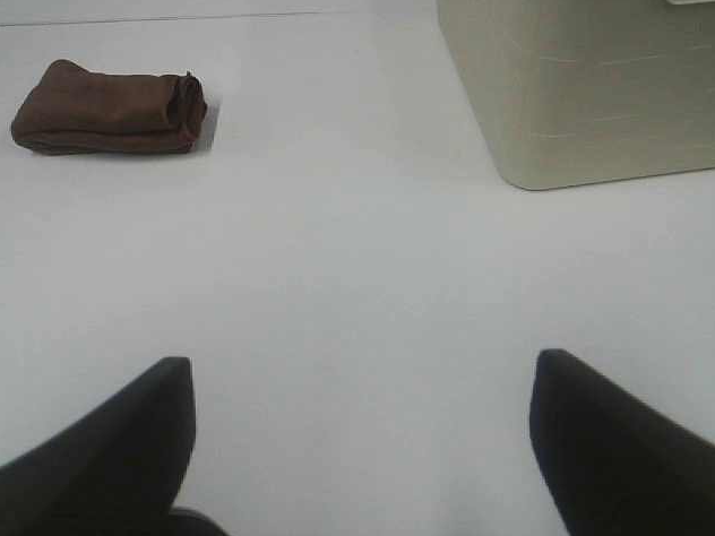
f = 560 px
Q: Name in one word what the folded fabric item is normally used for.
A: Wiping
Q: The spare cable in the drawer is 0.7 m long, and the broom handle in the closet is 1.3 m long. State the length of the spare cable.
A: 0.7 m
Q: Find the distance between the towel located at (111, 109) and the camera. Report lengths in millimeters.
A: 480 mm
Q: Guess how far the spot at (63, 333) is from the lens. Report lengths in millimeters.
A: 391 mm
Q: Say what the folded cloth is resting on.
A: A white surface
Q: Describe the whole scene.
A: A folded dark brown cloth lies at the upper left of a plain white surface. A large beige-grey object with a rounded corner stands at the upper right. Dark gripper fingers reach in from the two lower corners, and the middle of the surface is empty.
